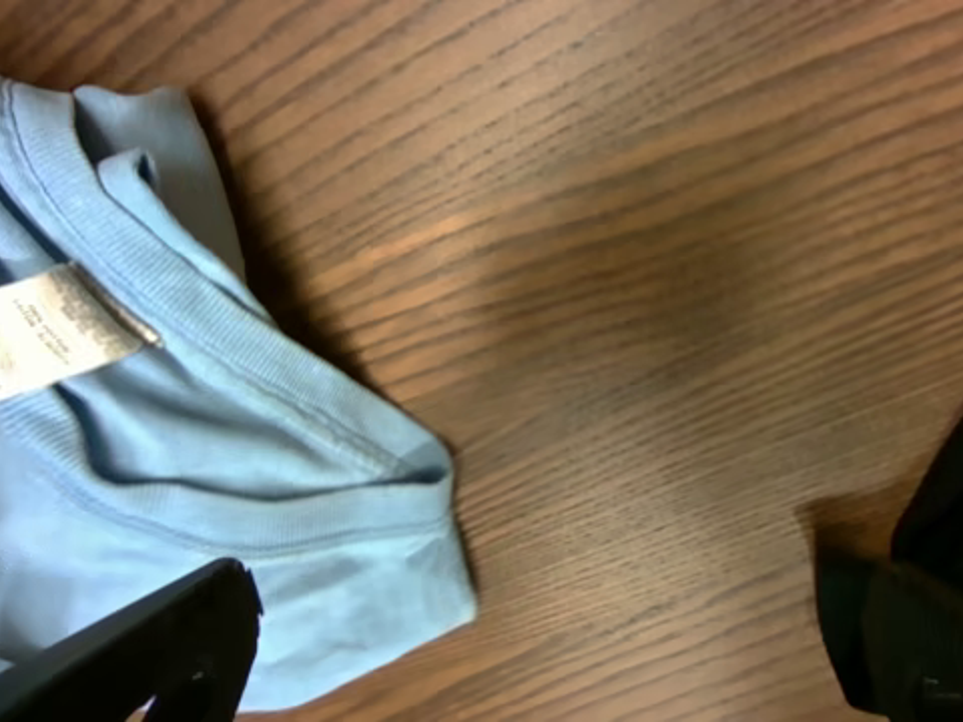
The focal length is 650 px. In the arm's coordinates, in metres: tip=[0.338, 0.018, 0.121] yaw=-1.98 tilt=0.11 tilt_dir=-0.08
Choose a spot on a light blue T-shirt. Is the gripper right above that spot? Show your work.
Light blue T-shirt: pixel (207, 452)
Where the gripper would land: (575, 340)
Offset right in the image ~ -0.118 m
Offset up in the image ~ -0.033 m
Image right, in the arm's axes = (cos(yaw), sin(yaw)) = (cos(-1.98), sin(-1.98)) = (-0.398, -0.917)
Image up, in the arm's axes = (-sin(yaw), cos(yaw)) = (0.917, -0.398)
Move = offset right * image right + offset up * image up = -0.118 * (-0.398, -0.917) + (-0.033) * (0.917, -0.398) = (0.017, 0.121) m
Goal = tip + move = (0.338, 0.018) + (0.017, 0.121) = (0.355, 0.139) m
Distance to move = sqrt(0.017**2 + 0.121**2) = 0.122 m
Lined up (within 0.02 m)? 0.122 >= 0.02, so no
